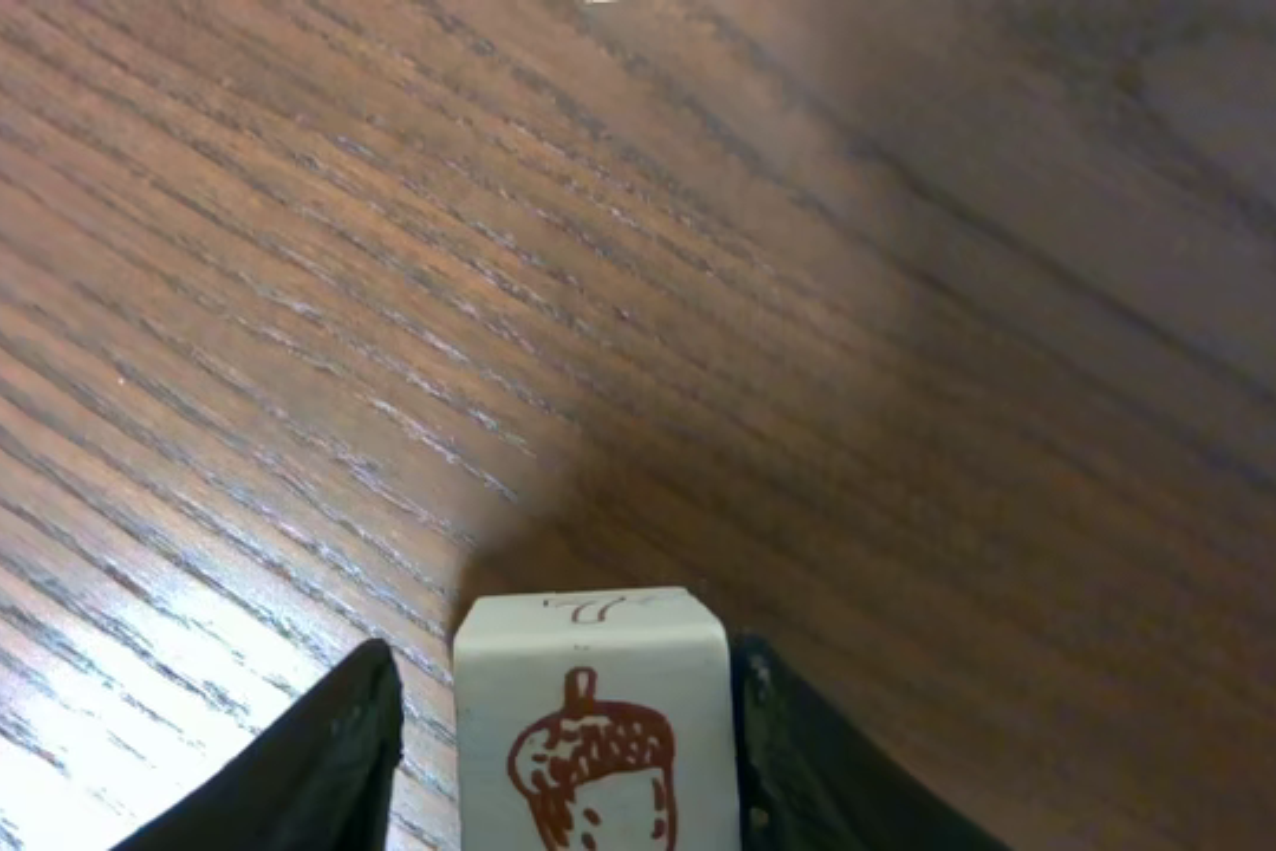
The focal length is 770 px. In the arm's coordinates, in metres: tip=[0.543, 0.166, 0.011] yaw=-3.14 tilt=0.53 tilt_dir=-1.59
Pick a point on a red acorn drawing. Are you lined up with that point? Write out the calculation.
Red acorn drawing: pixel (591, 707)
Where the gripper would land: (546, 703)
Offset right in the picture ≈ 0.006 m
Offset up in the picture ≈ 0.001 m
Picture right, in the arm's axes = (cos(yaw), sin(yaw)) = (cos(-3.14), sin(-3.14)) = (-1.000, -0.002)
Picture up, in the arm's axes = (-sin(yaw), cos(yaw)) = (0.002, -1.000)
Move = offset right · picture right + offset up · picture up = 0.006 · (-1.000, -0.002) + 0.001 · (0.002, -1.000) = (-0.006, -0.001) m
Goal = tip + move = (0.543, 0.166) + (-0.006, -0.001) = (0.537, 0.165) m
Distance to move = √((-0.006)² + (-0.001)²) = 0.006 m
Lined up (within 0.02 m)? 0.006 < 0.02, so yes
